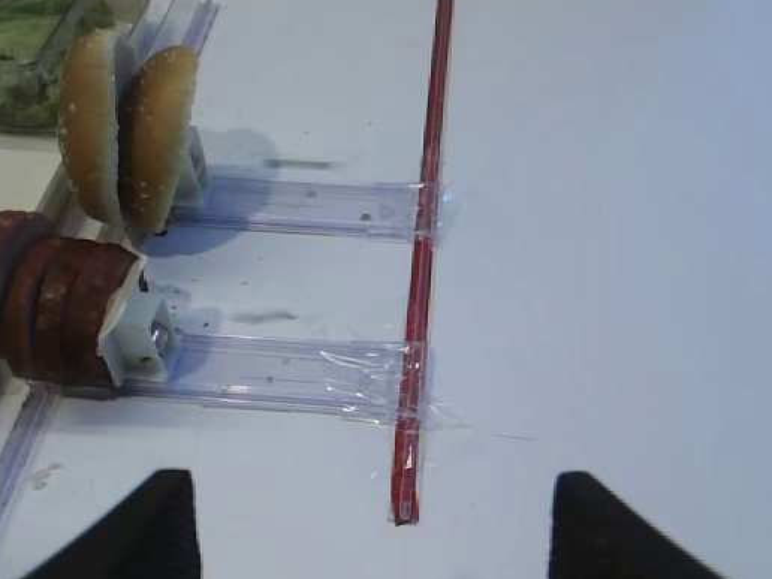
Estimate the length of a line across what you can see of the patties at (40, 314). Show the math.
True size: about 6.1 cm
Opposite edges: (26, 378), (58, 235)
Size in the image = sqrt((58 - 26)^2 + (378 - 235)^2) = 147 px
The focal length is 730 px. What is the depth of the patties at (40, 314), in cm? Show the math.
Distance from the camera = focal length * true size / size in the image = 730 * 6.1 / 147 = 30.3 cm
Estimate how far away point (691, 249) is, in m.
0.379
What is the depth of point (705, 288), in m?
0.364
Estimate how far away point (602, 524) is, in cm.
9.7
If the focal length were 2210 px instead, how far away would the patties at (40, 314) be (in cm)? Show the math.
Distance from the camera = focal length * true size / size in the image = 2210 * 6.1 / 147 = 91.7 cm
